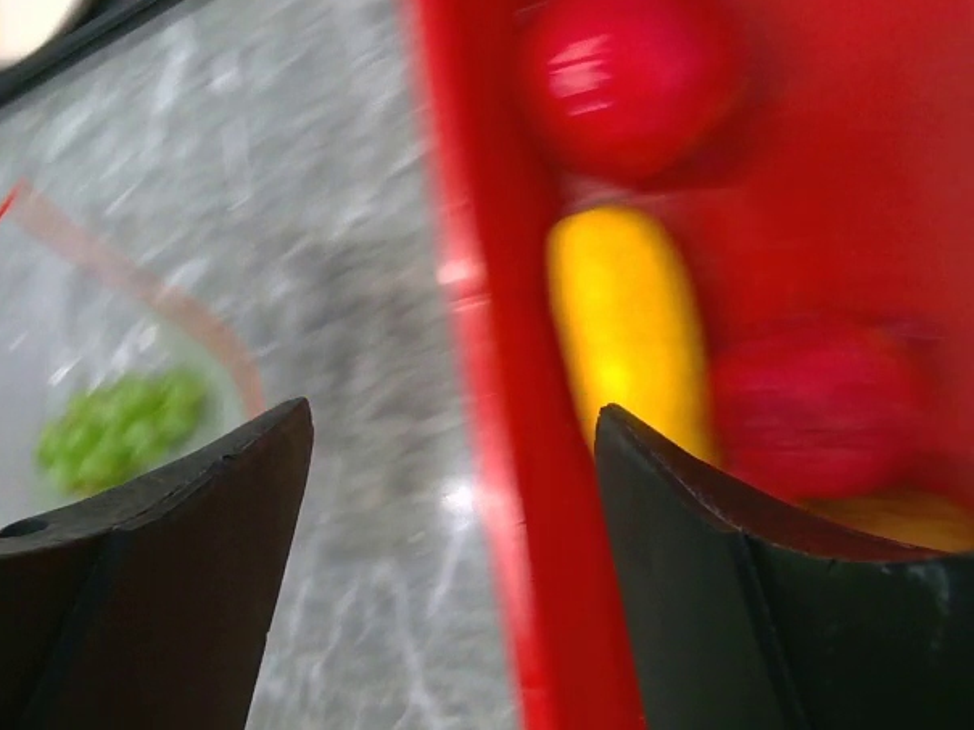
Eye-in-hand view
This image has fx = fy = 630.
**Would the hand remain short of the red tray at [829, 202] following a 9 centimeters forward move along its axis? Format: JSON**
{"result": true}

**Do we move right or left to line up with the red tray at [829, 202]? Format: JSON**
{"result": "right"}

